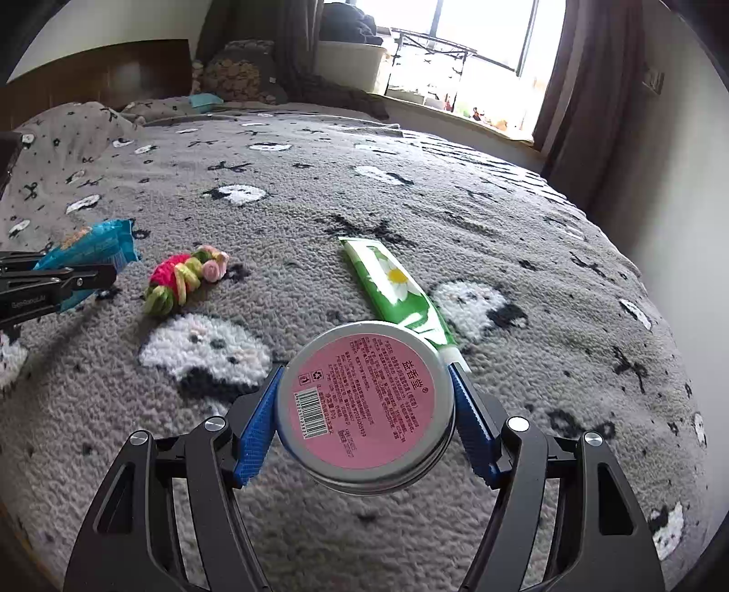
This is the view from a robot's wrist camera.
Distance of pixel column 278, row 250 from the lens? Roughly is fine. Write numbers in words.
twenty-four centimetres
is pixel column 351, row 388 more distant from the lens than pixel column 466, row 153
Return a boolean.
false
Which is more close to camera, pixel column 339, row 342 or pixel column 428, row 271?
pixel column 339, row 342
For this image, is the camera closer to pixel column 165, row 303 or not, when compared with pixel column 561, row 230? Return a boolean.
true
